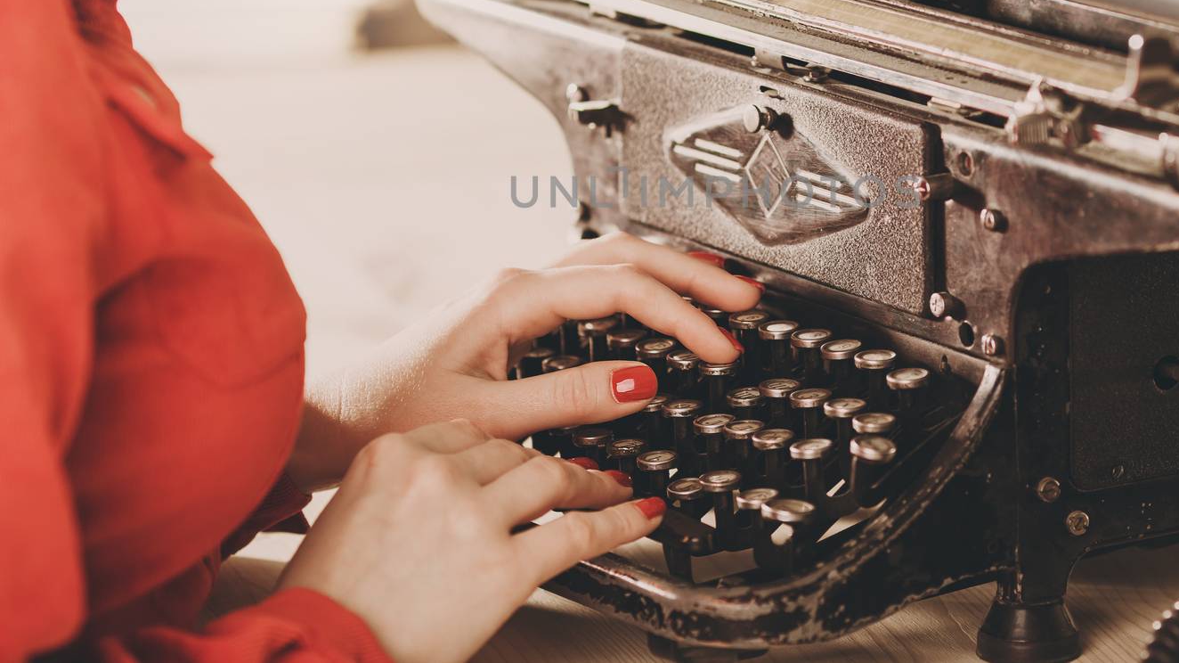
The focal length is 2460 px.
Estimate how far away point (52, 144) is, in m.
0.790
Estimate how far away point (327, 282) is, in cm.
143.3
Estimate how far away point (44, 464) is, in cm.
77.9
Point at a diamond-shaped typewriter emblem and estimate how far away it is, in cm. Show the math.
Position in the image: (766, 178)
Edges: (669, 135), (859, 221)
Size in the image = √((859 - 669)² + (221 - 135)²) = 209 px
Real size ≈ 9.2 cm
Depth = focal length · real size / size in the image = 2460 · 9.2 / 209 = 108.3 cm
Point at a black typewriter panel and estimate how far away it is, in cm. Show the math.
Position in the image: (778, 171)
Edges: (624, 100), (930, 242)
Size in the image = √((930 - 624)² + (242 - 100)²) = 337 px
Real size ≈ 14.6 cm
Depth = focal length · real size / size in the image = 2460 · 14.6 / 337 = 106.6 cm
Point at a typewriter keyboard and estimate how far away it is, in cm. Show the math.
Position in the image: (755, 431)
Edges: (538, 435), (931, 444)
Size in the image = √((931 - 538)² + (444 - 435)²) = 393 px
Real size ≈ 16.2 cm
Depth = focal length · real size / size in the image = 2460 · 16.2 / 393 = 101.4 cm
